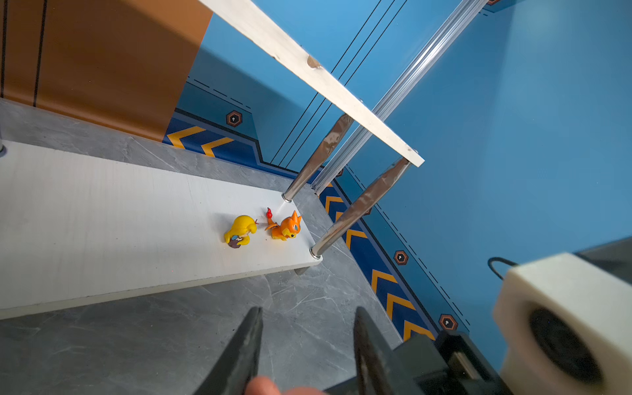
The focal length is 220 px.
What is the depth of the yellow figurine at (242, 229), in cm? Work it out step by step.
Actual size ~ 6.0 cm
Endpoints: (231, 247), (251, 217)
Size in pixels = sqrt((251 - 231)**2 + (247 - 217)**2) = 36 px
Distance = focal length * actual size / size in pixels = 220 * 6.0 / 36 = 36.7 cm
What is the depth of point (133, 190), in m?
0.322
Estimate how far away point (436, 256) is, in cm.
65.6
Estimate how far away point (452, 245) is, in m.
0.634
